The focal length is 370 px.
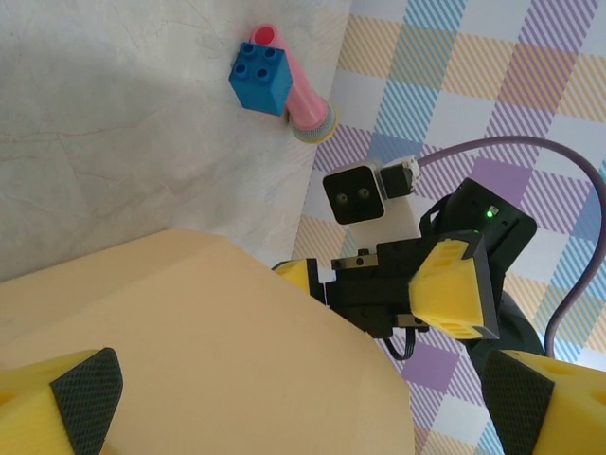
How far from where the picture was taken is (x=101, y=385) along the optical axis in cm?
8.6

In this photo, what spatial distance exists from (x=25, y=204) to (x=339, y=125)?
1.890ft

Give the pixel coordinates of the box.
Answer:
(189, 351)

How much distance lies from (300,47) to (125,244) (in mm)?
282

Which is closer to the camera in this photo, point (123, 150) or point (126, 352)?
point (126, 352)

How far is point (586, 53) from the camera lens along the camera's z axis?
54.8 cm

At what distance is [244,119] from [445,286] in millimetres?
203

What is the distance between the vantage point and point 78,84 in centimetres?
14.3

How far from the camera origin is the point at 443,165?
629mm

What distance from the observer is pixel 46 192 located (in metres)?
0.143

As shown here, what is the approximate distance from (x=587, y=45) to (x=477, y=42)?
0.497 feet

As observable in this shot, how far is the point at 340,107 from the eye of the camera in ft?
2.133

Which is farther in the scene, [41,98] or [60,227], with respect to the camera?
[60,227]

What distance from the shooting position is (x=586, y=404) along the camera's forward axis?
6.3 centimetres

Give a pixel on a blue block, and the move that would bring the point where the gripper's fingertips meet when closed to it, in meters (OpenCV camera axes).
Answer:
(275,76), offset (-0.016, -0.138, 0.157)

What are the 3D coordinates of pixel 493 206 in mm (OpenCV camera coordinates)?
(157, -18, 295)

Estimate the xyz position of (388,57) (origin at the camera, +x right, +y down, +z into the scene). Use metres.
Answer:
(0.151, -0.285, 0.615)

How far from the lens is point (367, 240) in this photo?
291 mm
